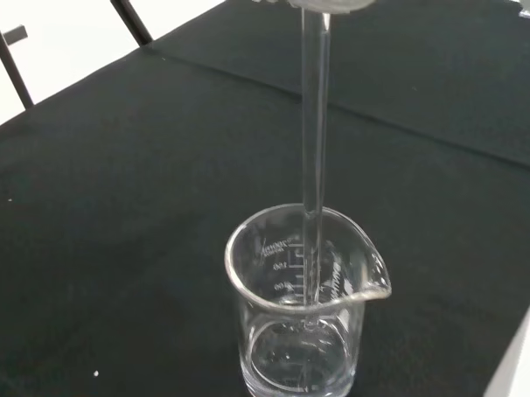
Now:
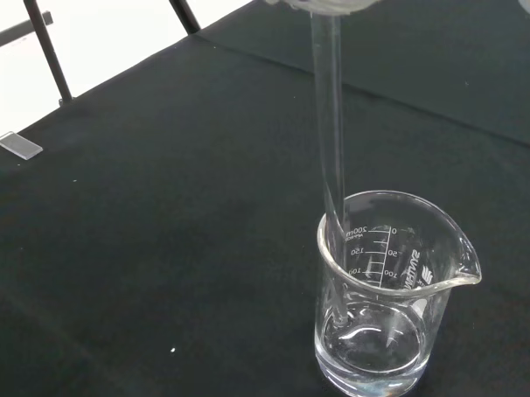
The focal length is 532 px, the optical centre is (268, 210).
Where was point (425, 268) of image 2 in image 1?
[346, 280]
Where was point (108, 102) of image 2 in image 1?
[52, 117]
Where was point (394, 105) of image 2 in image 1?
[340, 113]
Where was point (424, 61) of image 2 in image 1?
[374, 68]
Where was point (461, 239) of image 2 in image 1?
[372, 252]
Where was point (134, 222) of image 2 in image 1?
[68, 240]
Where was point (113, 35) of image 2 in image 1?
[88, 47]
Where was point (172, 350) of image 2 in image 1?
[96, 372]
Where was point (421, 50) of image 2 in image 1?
[371, 57]
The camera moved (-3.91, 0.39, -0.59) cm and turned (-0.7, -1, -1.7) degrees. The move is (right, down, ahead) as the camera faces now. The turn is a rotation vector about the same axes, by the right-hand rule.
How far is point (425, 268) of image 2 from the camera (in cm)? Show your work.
Same point in image 1: (346, 280)
Lens distortion: small
Corrected for the turn = (346, 280) rotated by (0.7, 1, 1.7) degrees = (353, 276)
Shift in x = 353 - 425 = -72 px
Pixels from centre = 353 - 268 = 85 px
Depth = (focal length · move right - pixels from centre · move ahead) / shift = (532 · (-3.91) - 85 · (-0.59)) / (-72) = (-2080.12 - (-50.15)) / (-72) = -2029.97 / (-72) = 28.2 cm
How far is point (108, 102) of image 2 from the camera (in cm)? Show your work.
Same point in image 1: (52, 117)
Lens distortion: small
Corrected for the turn = (52, 117) rotated by (0.7, 1, 1.7) degrees = (65, 105)
Shift in x = 65 - 108 = -43 px
Pixels from centre = 65 - 268 = -203 px
Depth = (focal length · move right - pixels from centre · move ahead) / shift = (532 · (-3.91) - (-203) · (-0.59)) / (-43) = (-2080.12 - 119.77) / (-43) = -2199.89 / (-43) = 51.2 cm
